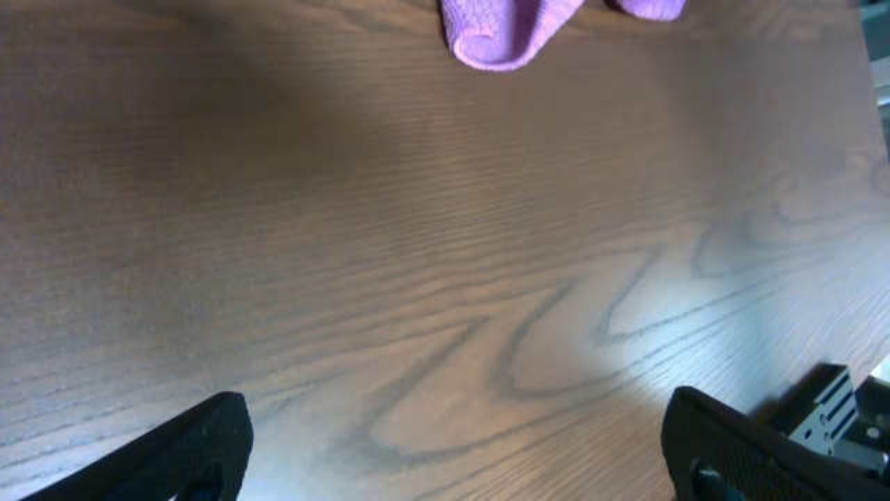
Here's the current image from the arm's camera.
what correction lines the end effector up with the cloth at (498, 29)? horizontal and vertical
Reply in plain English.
The offset is 3 cm to the right and 7 cm up.
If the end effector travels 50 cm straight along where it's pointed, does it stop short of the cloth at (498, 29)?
No.
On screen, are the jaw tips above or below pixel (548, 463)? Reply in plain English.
The jaw tips appear above pixel (548, 463) in the image.
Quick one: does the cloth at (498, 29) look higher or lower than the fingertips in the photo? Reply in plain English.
The cloth at (498, 29) is higher in the photo.
